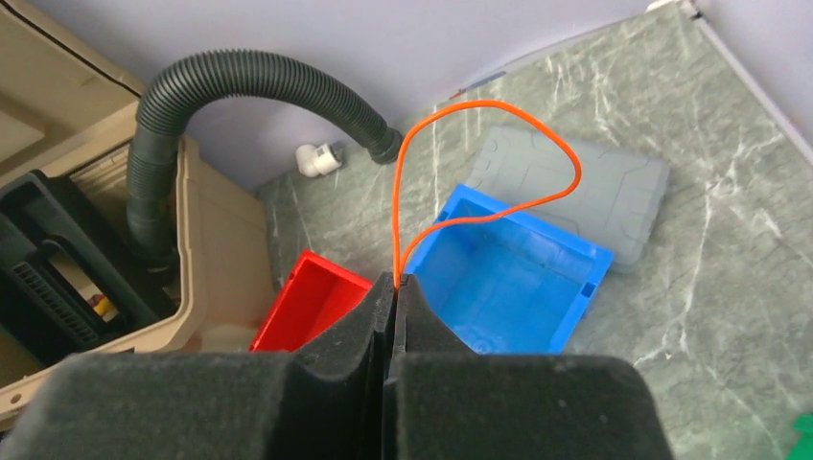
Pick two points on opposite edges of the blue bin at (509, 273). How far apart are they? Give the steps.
True size ≈ 14.8 cm
Opposite edges: (426, 238), (579, 320)
Apparent size = √((579 - 426)² + (320 - 238)²) = 174 px
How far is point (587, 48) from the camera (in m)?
0.533
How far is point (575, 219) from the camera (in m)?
0.414
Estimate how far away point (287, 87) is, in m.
0.430
